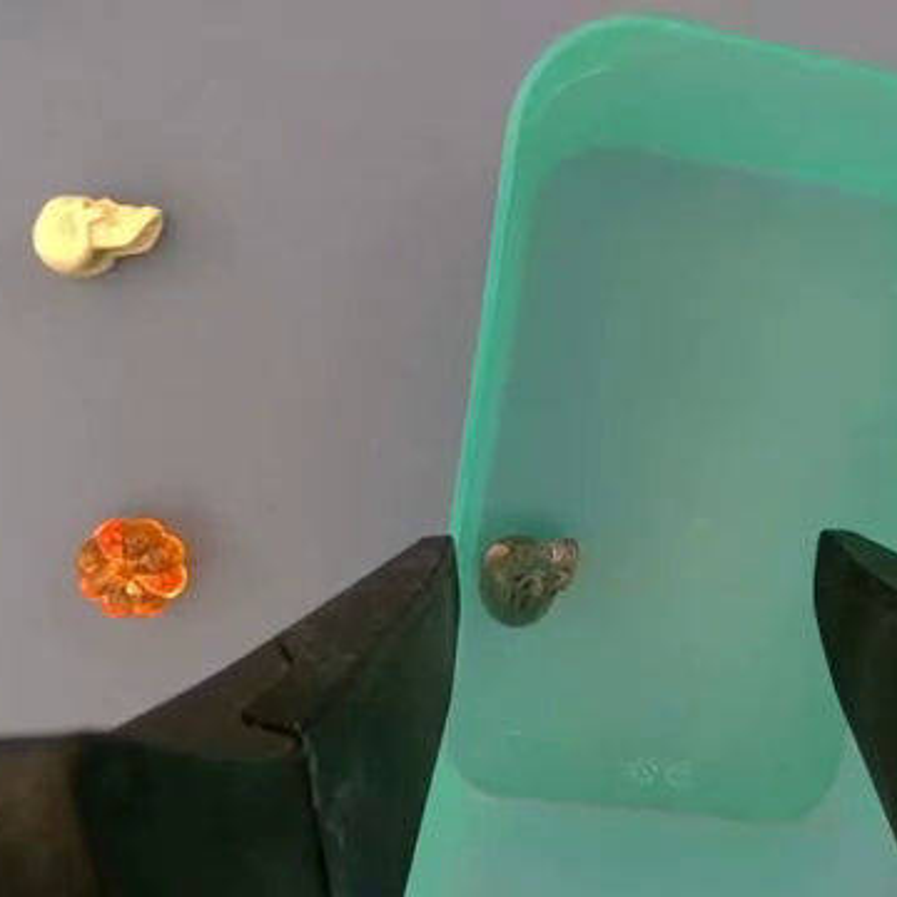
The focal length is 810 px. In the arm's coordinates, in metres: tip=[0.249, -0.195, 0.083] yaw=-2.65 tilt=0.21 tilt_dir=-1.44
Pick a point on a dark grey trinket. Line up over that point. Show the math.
Dark grey trinket: at (526, 579)
Going straight down, the gripper lands at: (571, 465)
Error right in the picture ≈ -0.011 m
Error up in the picture ≈ -0.027 m
Picture right, in the arm's axes = (cos(yaw), sin(yaw)) = (cos(-2.65), sin(-2.65)) = (-0.882, -0.472)
Picture up, in the arm's axes = (-sin(yaw), cos(yaw)) = (0.472, -0.882)
Move = error right × picture right + error up × picture up = -0.011 × (-0.882, -0.472) + (-0.027) × (0.472, -0.882) = (-0.003, 0.029) m
Target = tip + move = (0.249, -0.195) + (-0.003, 0.029) = (0.246, -0.166) m
Length of the move = √((-0.003)² + 0.029²) = 0.029 m
Lined up before moving (within 0.02 m)? 0.029 ≥ 0.02, so no
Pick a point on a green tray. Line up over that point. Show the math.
Green tray: at (811, 325)
Going straight down, the gripper lands at: (571, 465)
Error right in the picture ≈ 0.058 m
Error up in the picture ≈ 0.034 m
Picture right, in the arm's axes = (cos(yaw), sin(yaw)) = (cos(-2.65), sin(-2.65)) = (-0.882, -0.472)
Picture up, in the arm's axes = (-sin(yaw), cos(yaw)) = (0.472, -0.882)
Move = error right × picture right + error up × picture up = 0.058 × (-0.882, -0.472) + 0.034 × (0.472, -0.882) = (-0.035, -0.057) m
Target = tip + move = (0.249, -0.195) + (-0.035, -0.057) = (0.214, -0.252) m
Length of the move = √((-0.035)² + (-0.057)²) = 0.067 m
Lined up before moving (within 0.02 m)? 0.067 ≥ 0.02, so no
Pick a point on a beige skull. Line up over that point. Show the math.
Beige skull: at (98, 235)
Going straight down, the gripper lands at: (571, 465)
Error right in the picture ≈ -0.100 m
Error up in the picture ≈ 0.051 m
Picture right, in the arm's axes = (cos(yaw), sin(yaw)) = (cos(-2.65), sin(-2.65)) = (-0.882, -0.472)
Picture up, in the arm's axes = (-sin(yaw), cos(yaw)) = (0.472, -0.882)
Move = error right × picture right + error up × picture up = -0.100 × (-0.882, -0.472) + 0.051 × (0.472, -0.882) = (0.112, 0.002) m
Target = tip + move = (0.249, -0.195) + (0.112, 0.002) = (0.361, -0.193) m
Length of the move = √(0.112² + 0.002²) = 0.112 m
Lined up before moving (within 0.02 m)? 0.112 ≥ 0.02, so no
